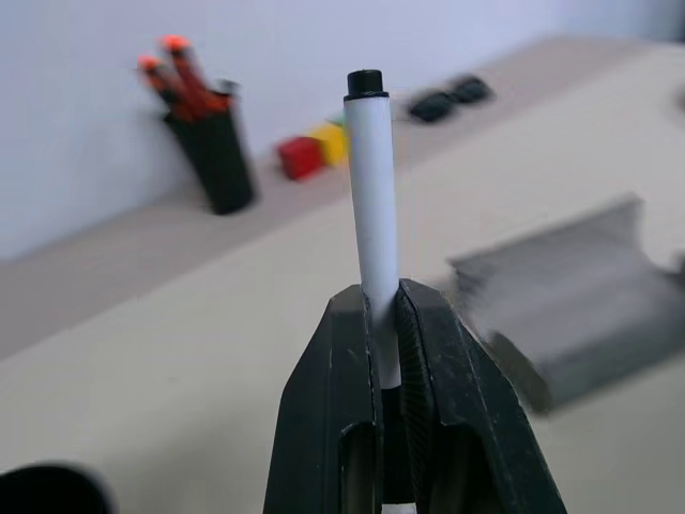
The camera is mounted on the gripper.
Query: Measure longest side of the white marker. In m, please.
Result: 0.070
